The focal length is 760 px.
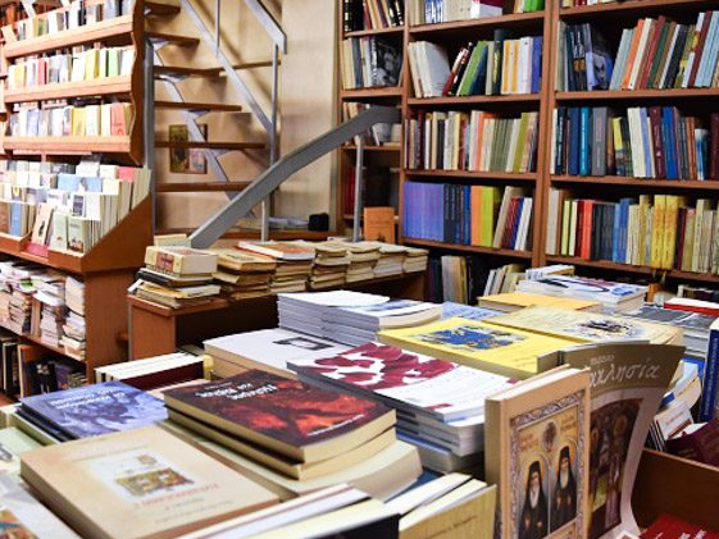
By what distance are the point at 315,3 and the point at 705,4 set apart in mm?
2316

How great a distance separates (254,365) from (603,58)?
2.41 m

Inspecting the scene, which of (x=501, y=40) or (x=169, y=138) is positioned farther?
(x=169, y=138)

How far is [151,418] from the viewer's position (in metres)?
1.16

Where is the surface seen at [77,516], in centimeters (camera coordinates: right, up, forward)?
(-31, -27, 82)

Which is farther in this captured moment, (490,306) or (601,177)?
(601,177)

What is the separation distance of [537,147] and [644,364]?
2.23m

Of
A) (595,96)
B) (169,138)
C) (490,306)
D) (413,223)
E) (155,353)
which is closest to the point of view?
(490,306)

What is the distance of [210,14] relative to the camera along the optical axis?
217 inches

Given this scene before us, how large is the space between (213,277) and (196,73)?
2694 millimetres

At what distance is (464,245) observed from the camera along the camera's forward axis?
3.72m

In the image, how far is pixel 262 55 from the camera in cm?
508

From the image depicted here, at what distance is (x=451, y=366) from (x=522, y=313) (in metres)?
0.54

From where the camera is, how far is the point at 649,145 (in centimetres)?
308

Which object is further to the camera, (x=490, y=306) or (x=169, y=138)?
(x=169, y=138)

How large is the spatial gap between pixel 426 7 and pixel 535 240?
128 centimetres

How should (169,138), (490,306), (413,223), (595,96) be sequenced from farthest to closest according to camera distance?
(169,138) > (413,223) > (595,96) > (490,306)

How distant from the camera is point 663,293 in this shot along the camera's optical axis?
10.2 ft

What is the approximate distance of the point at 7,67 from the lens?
19.6ft

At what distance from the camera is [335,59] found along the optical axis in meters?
4.46

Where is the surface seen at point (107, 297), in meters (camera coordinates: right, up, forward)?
(-1.20, -0.13, 3.57)

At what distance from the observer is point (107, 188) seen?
3.74 meters

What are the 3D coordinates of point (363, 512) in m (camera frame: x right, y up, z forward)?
(0.00, -0.25, 0.79)
